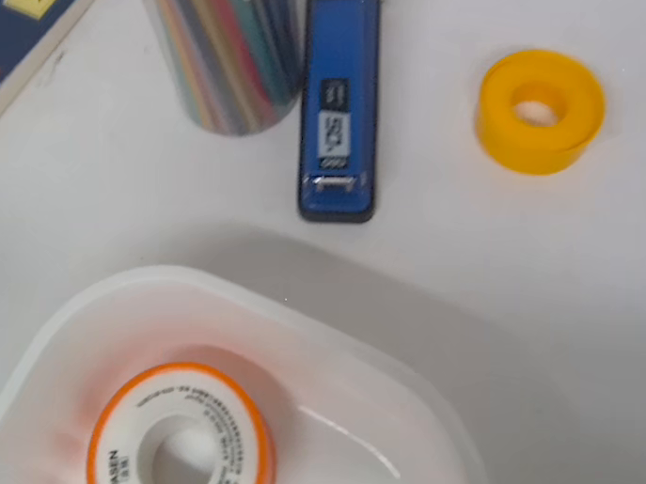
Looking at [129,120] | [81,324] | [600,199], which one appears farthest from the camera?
[129,120]

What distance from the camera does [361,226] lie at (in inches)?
12.04

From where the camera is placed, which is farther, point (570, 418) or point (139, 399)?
point (570, 418)

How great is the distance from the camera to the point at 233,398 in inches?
9.62

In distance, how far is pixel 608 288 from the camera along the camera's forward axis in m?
0.291

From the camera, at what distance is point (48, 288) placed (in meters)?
0.294

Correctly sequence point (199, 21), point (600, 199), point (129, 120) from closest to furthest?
point (199, 21)
point (600, 199)
point (129, 120)

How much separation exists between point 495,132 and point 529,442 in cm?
13.0

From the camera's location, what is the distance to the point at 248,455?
0.236 metres

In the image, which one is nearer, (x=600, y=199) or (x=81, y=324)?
(x=81, y=324)

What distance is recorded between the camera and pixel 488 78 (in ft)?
1.036

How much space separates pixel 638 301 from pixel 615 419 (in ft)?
0.166

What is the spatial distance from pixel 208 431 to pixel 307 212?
107mm

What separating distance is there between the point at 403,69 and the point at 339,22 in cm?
5.9

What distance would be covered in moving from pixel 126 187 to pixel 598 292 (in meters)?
0.226

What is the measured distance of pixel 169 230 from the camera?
0.306 metres

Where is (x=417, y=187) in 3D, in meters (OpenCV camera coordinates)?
(0.044, -0.025, 0.313)

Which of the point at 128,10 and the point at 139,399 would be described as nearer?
the point at 139,399

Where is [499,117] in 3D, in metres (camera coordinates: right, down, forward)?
(0.081, -0.054, 0.308)

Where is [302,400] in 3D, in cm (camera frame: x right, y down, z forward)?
(-1.0, 6.2, 26.6)

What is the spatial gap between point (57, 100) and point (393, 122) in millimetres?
185

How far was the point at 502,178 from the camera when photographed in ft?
1.033

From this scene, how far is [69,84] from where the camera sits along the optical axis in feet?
1.128
